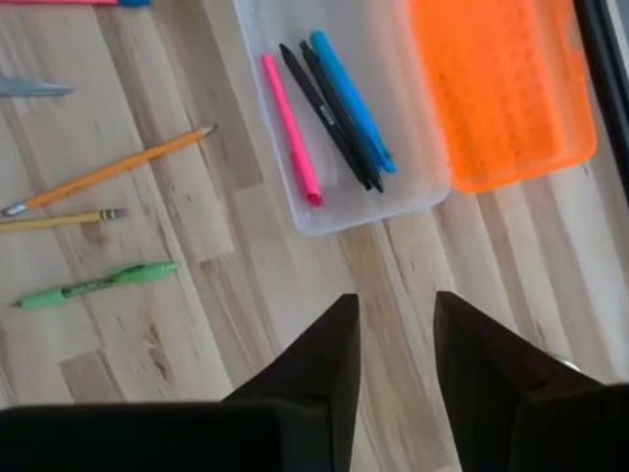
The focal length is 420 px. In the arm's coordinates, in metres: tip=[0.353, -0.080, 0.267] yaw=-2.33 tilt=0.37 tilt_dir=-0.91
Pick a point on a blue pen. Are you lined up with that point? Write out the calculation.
Blue pen: at (349, 96)
Spot straight below the gripper: (348, 257)
Gap right in the image ≈ -0.001 m
Gap up in the image ≈ 0.138 m
Image right, in the arm's axes = (cos(yaw), sin(yaw)) = (cos(-2.33), sin(-2.33)) = (-0.688, -0.725)
Image up, in the arm's axes = (-sin(yaw), cos(yaw)) = (0.725, -0.688)
Move = gap right * image right + gap up * image up = -0.001 * (-0.688, -0.725) + 0.138 * (0.725, -0.688) = (0.101, -0.094) m
Goal = tip + move = (0.353, -0.080) + (0.101, -0.094) = (0.454, -0.174) m
Length of the move = sqrt(0.101^2 + (-0.094)^2) = 0.138 m
Lined up (within 0.02 m)? 0.138 >= 0.02, so no
